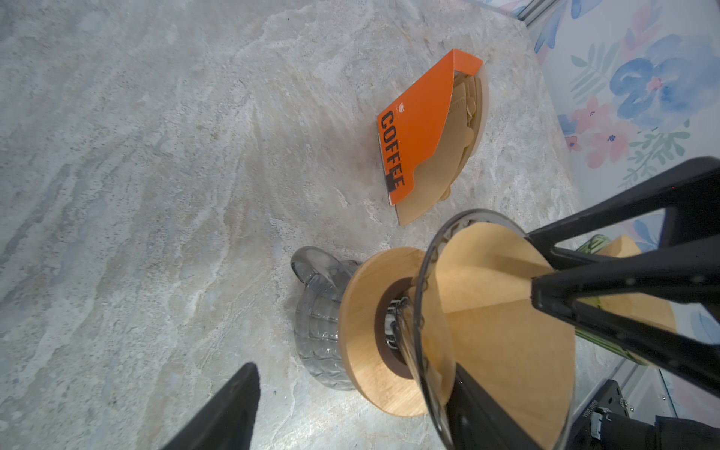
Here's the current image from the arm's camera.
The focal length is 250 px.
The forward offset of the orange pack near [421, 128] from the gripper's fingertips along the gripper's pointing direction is 221 mm.
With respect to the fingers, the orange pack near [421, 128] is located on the right.
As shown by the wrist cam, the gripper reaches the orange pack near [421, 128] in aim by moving up.
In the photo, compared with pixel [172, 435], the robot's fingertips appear higher.
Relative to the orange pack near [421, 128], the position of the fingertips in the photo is lower.
